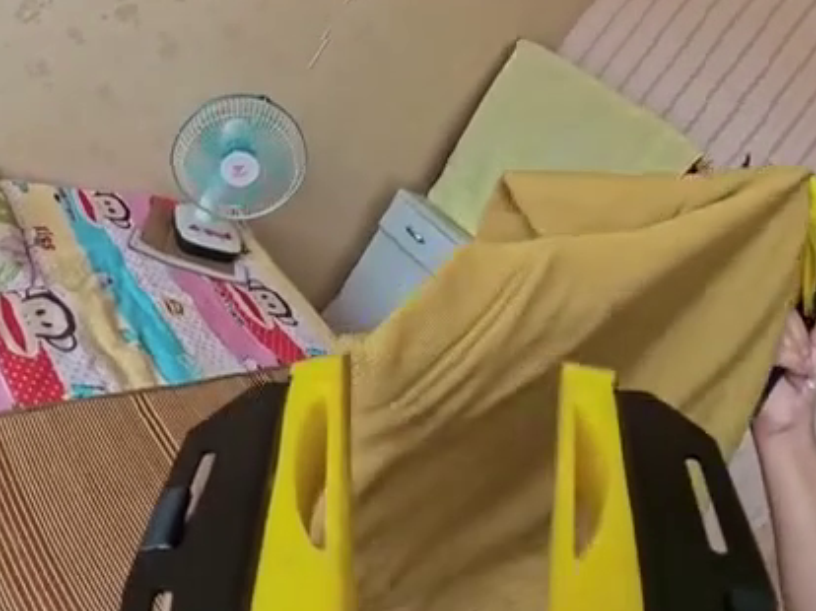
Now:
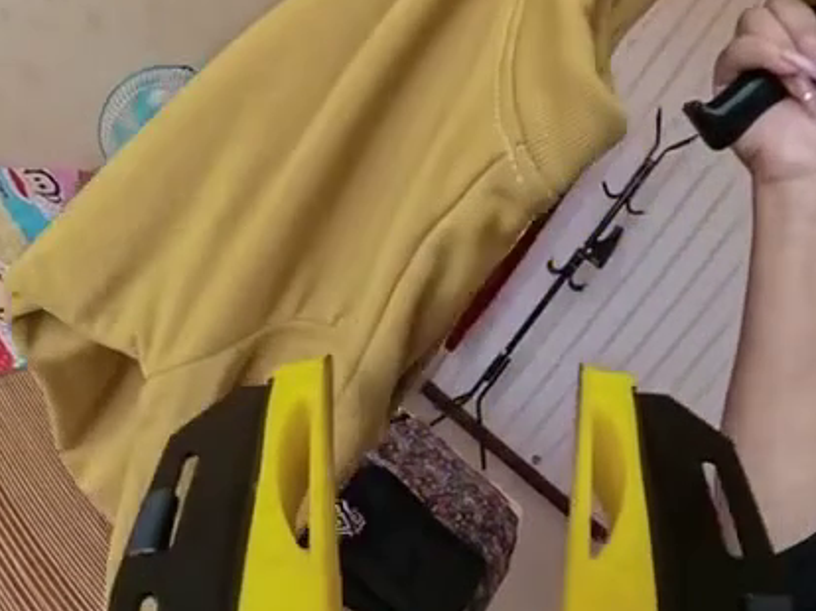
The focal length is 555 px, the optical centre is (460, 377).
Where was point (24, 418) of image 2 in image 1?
[68, 455]
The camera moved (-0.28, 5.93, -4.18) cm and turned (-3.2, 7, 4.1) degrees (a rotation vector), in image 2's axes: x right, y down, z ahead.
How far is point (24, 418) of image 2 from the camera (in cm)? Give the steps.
Same point in image 1: (68, 455)
Lens distortion: too large to triangulate
Depth by eye ≈ 68.1 cm
